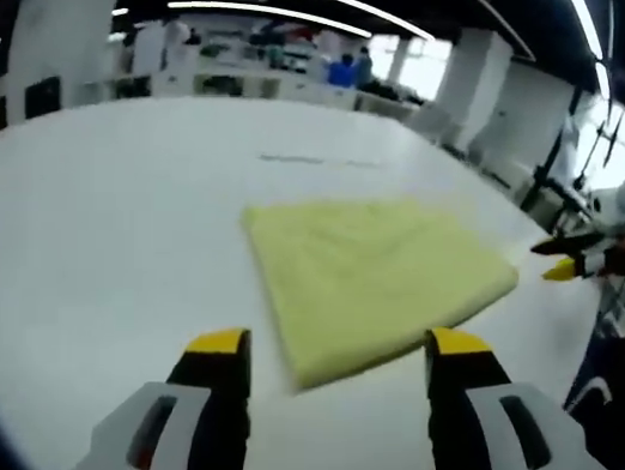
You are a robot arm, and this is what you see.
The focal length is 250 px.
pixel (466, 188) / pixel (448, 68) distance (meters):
4.49
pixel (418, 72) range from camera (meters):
4.25
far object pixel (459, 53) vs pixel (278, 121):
pixel (459, 53)
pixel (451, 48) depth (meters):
3.44
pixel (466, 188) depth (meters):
0.59
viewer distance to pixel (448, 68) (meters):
3.40
